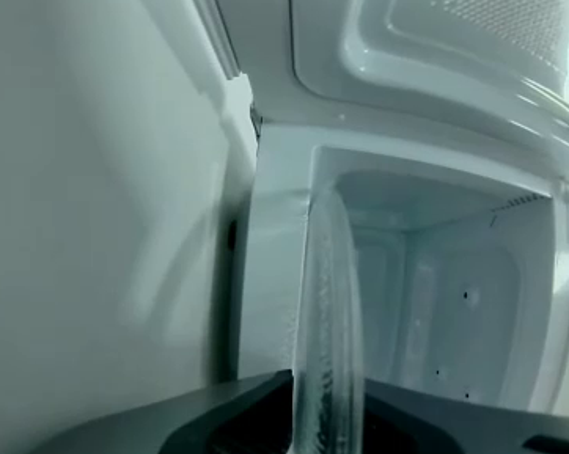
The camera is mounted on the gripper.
From the surface at (466,110) to the surface at (423,131) it is one inch.
Checking the surface at (423,131) against the surface at (423,296), the one with less depth is the surface at (423,131).
From the lens, the surface at (466,110) is about three inches away.
As the crow flies, the surface at (492,280) to the surface at (423,296) is six inches.
The 3D distance between the surface at (407,236) and the surface at (406,146) comes to eleven inches.
Measured from the camera, the farther of the surface at (434,216) and the surface at (492,280) is the surface at (434,216).
